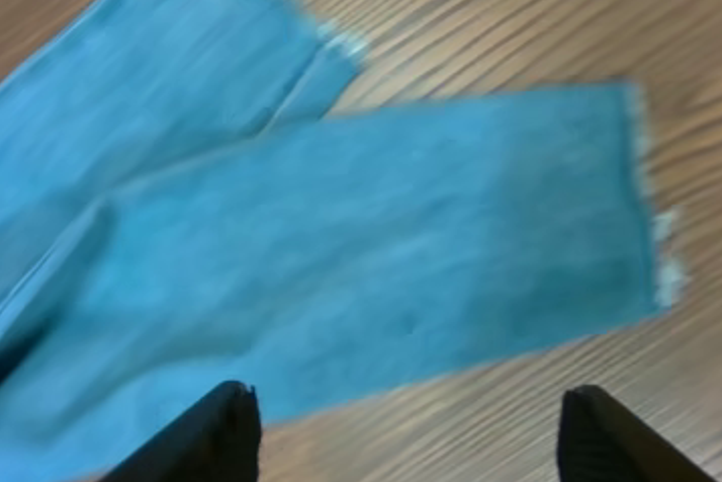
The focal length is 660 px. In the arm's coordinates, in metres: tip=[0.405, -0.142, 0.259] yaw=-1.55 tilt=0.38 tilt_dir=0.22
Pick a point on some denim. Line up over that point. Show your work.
Denim: at (158, 233)
Spot straight below the gripper: (447, 216)
Offset right in the picture ~ -0.165 m
Offset up in the picture ~ -0.014 m
Picture right, in the arm's axes = (cos(yaw), sin(yaw)) = (cos(-1.55), sin(-1.55)) = (0.021, -1.000)
Picture up, in the arm's axes = (-sin(yaw), cos(yaw)) = (1.000, 0.021)
Move = offset right * picture right + offset up * picture up = -0.165 * (0.021, -1.000) + (-0.014) * (1.000, 0.021) = (-0.017, 0.165) m
New position = tip + move = (0.405, -0.142) + (-0.017, 0.165) = (0.388, 0.023) m
Distance to move = sqrt((-0.017)**2 + 0.165**2) = 0.166 m
Lined up before the move (within 0.02 m)? 0.166 >= 0.02, so no
